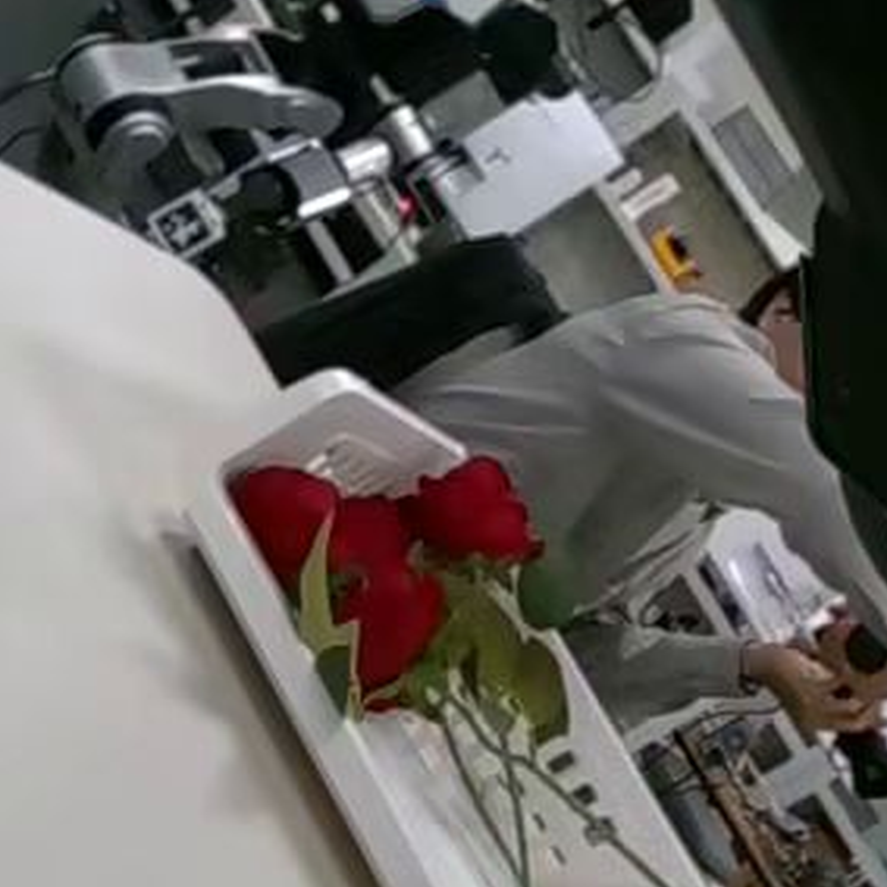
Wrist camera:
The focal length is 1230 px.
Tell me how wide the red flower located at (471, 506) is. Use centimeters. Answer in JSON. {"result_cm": 6.8}
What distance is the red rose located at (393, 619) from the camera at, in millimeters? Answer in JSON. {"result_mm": 685}
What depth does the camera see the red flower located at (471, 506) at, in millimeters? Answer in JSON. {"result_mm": 777}
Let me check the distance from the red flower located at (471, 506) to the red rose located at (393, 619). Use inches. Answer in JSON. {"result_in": 4.7}
